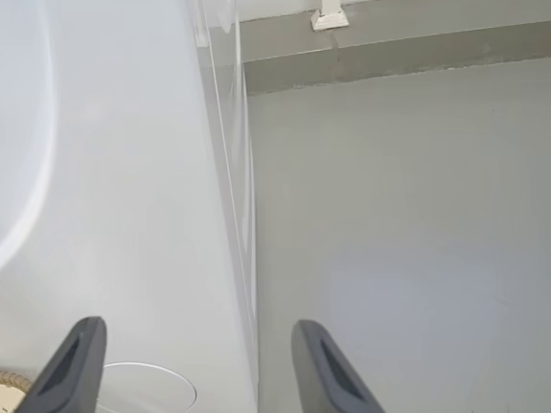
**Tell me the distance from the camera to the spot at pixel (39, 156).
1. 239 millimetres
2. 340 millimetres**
1

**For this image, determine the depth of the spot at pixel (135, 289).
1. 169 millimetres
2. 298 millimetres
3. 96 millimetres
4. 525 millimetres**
2

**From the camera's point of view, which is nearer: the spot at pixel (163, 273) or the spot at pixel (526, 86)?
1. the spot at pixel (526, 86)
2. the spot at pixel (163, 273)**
2

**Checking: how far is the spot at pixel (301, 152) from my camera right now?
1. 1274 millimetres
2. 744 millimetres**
2

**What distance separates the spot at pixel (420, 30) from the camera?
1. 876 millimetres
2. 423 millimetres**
1

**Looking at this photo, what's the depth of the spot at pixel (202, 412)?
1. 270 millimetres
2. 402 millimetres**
2

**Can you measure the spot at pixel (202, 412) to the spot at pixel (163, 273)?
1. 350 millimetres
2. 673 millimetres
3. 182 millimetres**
3

